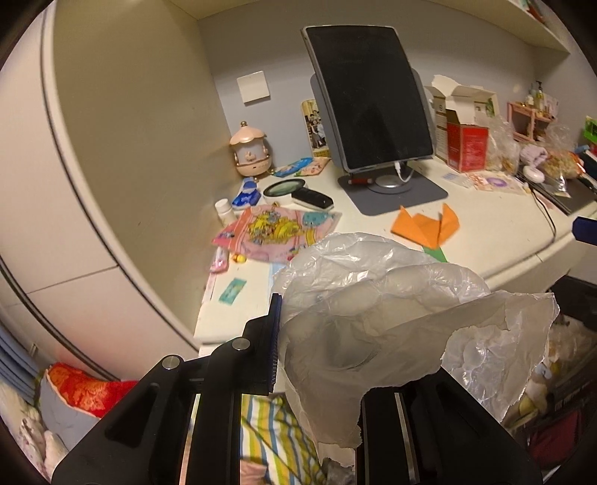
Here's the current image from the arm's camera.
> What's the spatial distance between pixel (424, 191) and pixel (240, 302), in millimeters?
I get 416 mm.
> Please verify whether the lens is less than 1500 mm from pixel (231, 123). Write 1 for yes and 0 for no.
1
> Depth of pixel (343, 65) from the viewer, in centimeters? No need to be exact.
34 cm, roughly.
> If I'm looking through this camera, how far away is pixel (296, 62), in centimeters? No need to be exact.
Pixel (296, 62) sits about 54 cm away.
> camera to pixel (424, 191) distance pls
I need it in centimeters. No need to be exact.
Roughly 43 cm from the viewpoint.
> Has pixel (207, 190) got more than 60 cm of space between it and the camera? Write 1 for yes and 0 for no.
0
